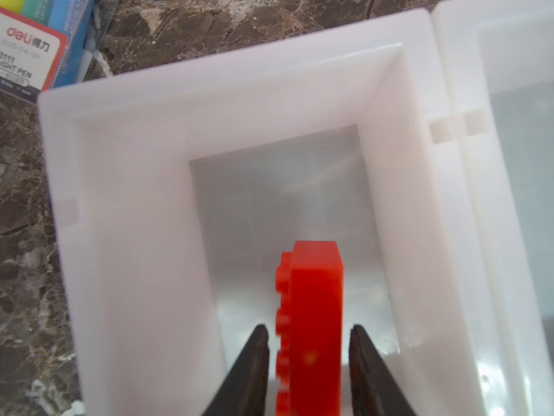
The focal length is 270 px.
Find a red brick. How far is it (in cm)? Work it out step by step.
Location: (313, 300)
Edges: (276, 333), (342, 333)
Span in pixels = 342 − 276 = 66 px
Actual span ≈ 2.2 cm
Distance from the camera = focal length × actual span ÷ span in pixels = 270 × 2.2 ÷ 66 = 9.0 cm
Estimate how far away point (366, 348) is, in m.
0.079
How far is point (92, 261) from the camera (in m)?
0.077
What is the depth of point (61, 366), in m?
0.153
